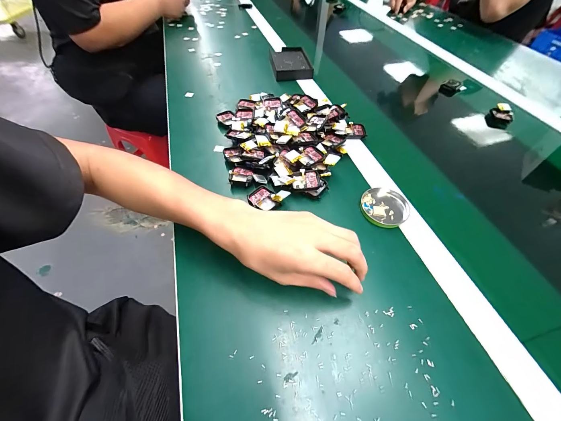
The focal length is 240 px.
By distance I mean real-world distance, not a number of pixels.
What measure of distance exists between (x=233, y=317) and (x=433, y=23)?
1.210m

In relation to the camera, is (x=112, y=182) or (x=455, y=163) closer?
(x=112, y=182)

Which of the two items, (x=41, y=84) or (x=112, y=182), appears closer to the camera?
(x=112, y=182)

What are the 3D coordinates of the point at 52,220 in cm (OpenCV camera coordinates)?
(-22.9, 1.0, 24.0)

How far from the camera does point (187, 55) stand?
2.125 ft

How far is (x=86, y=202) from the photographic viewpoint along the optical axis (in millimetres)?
1140

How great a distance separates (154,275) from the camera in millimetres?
1020

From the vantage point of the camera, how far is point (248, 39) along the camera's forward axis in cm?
72.8

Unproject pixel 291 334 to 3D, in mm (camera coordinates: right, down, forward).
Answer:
(11, 130, 253)

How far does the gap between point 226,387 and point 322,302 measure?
124mm

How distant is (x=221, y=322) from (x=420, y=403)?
202 millimetres

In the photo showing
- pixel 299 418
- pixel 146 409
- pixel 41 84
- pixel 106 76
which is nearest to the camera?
pixel 299 418

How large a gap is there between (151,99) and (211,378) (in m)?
0.899

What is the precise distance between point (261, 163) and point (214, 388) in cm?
28.0

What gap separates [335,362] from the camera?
0.237 meters

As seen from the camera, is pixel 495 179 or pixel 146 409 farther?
pixel 495 179

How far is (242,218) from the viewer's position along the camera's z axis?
24.9 centimetres

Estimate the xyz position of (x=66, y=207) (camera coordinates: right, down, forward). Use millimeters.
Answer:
(-219, -3, 245)

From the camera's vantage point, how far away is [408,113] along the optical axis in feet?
4.380

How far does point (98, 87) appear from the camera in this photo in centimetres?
78.3

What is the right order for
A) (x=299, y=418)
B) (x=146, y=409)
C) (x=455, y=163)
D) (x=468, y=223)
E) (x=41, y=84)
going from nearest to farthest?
(x=299, y=418)
(x=146, y=409)
(x=468, y=223)
(x=455, y=163)
(x=41, y=84)

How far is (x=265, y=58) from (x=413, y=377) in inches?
28.43

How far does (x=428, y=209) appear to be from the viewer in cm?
40.9
